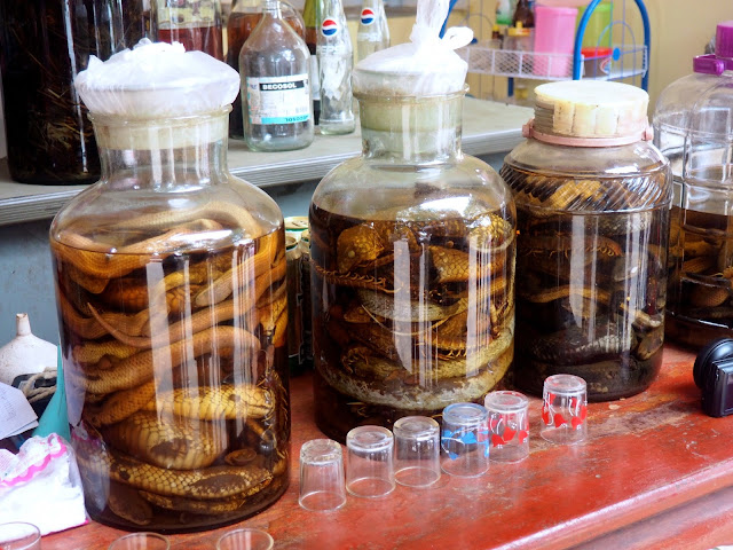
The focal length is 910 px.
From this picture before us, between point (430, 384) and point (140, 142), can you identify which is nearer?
point (140, 142)

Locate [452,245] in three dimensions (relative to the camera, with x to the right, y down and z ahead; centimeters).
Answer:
(7, -2, 77)

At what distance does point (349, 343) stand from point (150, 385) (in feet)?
0.66

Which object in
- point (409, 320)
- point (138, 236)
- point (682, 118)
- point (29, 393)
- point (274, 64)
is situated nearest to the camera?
point (138, 236)

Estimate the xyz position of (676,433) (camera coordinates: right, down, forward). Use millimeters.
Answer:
(302, 154, 882)

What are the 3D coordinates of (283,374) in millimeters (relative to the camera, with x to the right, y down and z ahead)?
(-70, 84, 767)

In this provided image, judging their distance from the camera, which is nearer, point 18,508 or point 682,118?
point 18,508

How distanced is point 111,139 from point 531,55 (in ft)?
8.11

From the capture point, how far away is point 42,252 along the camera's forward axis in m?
1.38

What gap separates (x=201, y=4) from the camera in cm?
157

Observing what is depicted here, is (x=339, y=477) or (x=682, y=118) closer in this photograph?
(x=339, y=477)

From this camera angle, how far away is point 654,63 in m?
3.42

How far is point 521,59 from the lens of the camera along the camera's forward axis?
2.95 metres

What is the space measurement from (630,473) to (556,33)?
237 cm

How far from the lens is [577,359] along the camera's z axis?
0.93 m

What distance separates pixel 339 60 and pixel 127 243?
115 centimetres

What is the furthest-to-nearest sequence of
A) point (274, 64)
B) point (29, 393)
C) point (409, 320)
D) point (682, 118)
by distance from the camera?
1. point (274, 64)
2. point (682, 118)
3. point (29, 393)
4. point (409, 320)

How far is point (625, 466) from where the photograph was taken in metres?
0.82

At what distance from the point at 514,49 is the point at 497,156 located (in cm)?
145

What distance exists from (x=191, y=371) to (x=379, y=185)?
0.23 metres

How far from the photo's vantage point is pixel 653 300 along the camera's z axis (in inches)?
37.0

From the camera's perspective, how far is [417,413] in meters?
0.83

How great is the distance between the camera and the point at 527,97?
3318 mm
